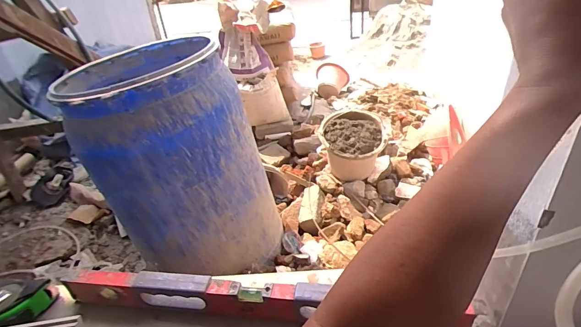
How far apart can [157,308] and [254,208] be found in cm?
53.6

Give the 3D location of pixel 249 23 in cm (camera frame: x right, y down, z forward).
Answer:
(-19.4, -66.9, 167.1)

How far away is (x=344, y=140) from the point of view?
4.339 feet

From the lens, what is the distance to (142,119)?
2.540 feet

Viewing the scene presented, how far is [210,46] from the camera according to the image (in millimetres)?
887

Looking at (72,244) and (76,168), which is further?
(76,168)

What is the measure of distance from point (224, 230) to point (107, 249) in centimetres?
71.6

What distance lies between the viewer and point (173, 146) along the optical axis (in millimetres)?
809

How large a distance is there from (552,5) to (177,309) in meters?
0.536

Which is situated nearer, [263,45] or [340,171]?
[340,171]

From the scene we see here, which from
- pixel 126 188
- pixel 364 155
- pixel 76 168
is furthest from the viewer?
pixel 76 168

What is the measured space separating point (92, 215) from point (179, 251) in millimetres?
694

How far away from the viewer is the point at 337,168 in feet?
4.544

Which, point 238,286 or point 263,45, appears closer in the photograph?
point 238,286

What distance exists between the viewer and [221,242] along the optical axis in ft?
3.170

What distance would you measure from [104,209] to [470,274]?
1510 millimetres

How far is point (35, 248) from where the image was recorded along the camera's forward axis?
4.292 ft

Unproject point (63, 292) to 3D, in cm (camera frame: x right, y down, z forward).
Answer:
(-35.2, 20.0, 54.1)

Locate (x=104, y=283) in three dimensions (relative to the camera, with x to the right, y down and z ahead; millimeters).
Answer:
(-269, 174, 506)

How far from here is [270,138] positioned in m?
1.994

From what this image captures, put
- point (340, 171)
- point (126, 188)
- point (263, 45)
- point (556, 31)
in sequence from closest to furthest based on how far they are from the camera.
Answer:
point (556, 31), point (126, 188), point (340, 171), point (263, 45)

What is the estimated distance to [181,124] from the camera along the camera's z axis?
80.9 centimetres

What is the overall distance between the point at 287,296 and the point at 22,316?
1.260ft
